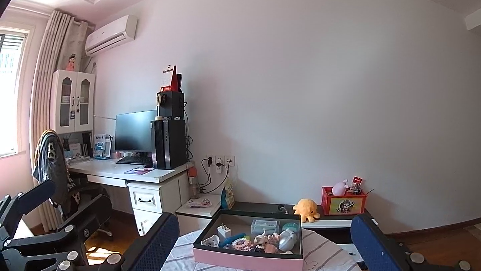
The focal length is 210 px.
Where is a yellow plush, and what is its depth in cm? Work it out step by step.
Location: (305, 207)
Opposite edges: (299, 200), (314, 220)
Apparent span = √((314 − 299)² + (220 − 200)²) = 25 px
Actual span ≈ 17.6 cm
Distance = focal length × actual span / apparent span = 210 × 17.6 / 25 = 147.8 cm
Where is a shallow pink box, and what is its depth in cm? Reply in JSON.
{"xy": [238, 220], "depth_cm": 68.4}
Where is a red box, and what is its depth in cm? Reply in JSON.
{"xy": [347, 204], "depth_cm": 141.0}
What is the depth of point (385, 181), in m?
1.557
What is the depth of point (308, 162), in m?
1.610
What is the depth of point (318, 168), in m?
1.608
